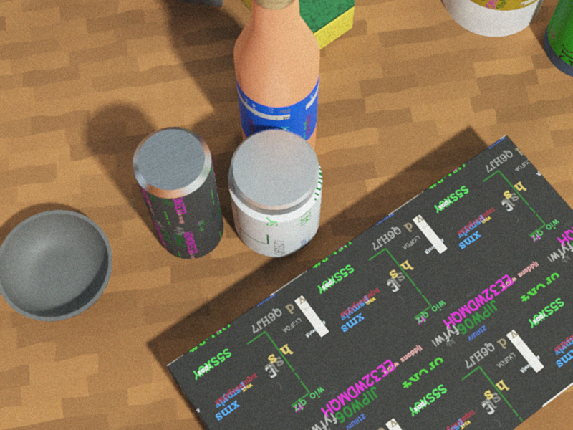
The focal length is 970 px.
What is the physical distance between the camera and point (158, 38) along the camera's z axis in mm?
836

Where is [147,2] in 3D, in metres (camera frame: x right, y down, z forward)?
(-0.123, -0.187, 0.850)

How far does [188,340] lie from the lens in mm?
739

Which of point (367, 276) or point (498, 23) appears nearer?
point (367, 276)

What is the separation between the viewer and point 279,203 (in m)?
0.671

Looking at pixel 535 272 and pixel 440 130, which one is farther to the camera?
pixel 440 130

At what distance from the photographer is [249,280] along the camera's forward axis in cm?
75.6

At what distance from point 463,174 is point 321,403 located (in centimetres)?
20.5

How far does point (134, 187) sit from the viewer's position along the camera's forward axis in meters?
0.785

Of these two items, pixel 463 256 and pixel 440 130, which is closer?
pixel 463 256

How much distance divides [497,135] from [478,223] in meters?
0.115

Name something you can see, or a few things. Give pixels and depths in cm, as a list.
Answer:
- bowl (54, 265): 75.7 cm

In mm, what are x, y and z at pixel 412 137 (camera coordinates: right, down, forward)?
(104, -64, 800)

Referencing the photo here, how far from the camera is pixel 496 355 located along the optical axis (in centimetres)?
68.1

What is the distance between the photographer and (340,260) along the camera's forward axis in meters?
0.707

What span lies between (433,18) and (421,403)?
0.349m

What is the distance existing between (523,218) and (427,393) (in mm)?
151

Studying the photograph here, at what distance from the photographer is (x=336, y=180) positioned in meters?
0.787
